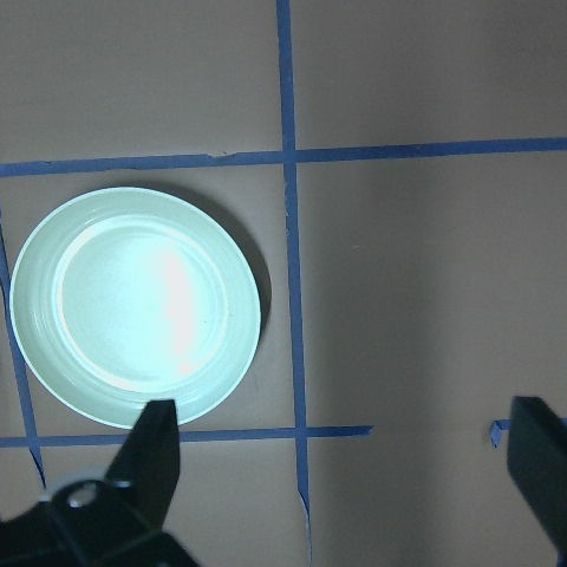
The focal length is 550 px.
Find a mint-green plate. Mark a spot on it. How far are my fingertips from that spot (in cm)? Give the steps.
Where the fingertips would meet: pixel (342, 415), depth ≈ 15.9 cm
Mint-green plate: pixel (134, 294), depth ≈ 45.2 cm
Forward = object depth - fingertip depth = 45.2 - 15.9 = 29.3 cm
Right of the fingertips ≈ -14.9 cm
Down from the fingertips ≈ -2.8 cm
Total distance = √(forward² + right² + down²) = √(29.3² + (-14.9)² + (-2.8)²) = 33.0 cm
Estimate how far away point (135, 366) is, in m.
0.466
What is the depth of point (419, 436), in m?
0.487
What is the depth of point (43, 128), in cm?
42.6
